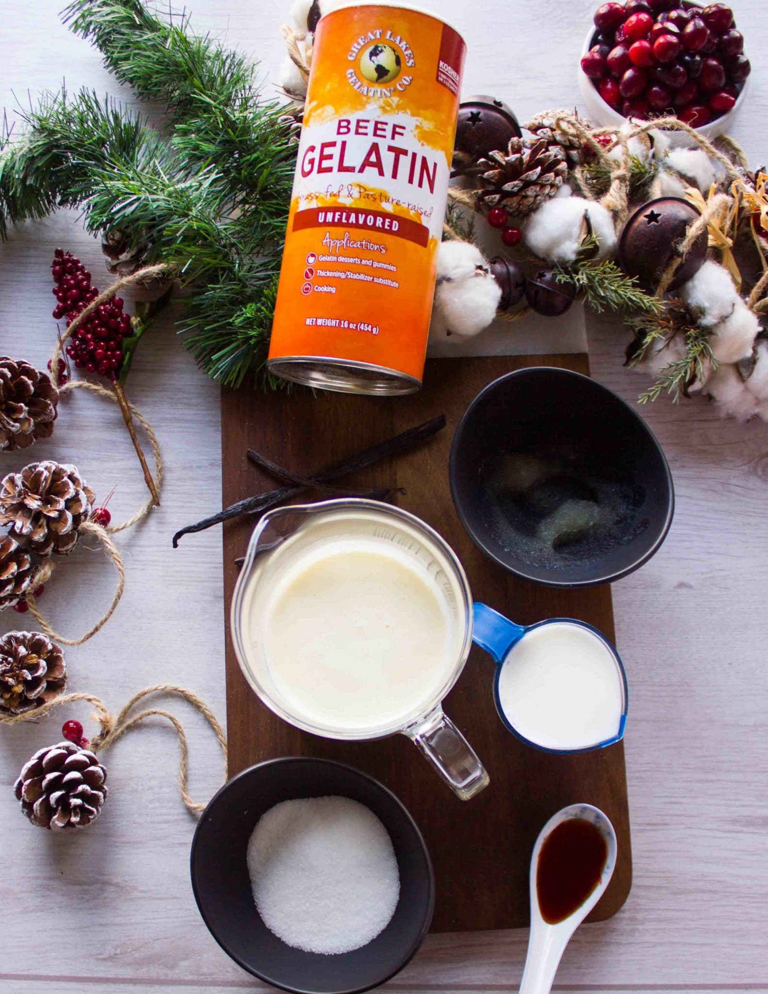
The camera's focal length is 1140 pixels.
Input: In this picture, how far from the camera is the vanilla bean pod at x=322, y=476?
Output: 598 millimetres
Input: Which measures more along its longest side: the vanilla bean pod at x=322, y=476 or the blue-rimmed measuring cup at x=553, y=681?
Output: the vanilla bean pod
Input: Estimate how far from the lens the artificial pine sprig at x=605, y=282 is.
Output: 576 millimetres
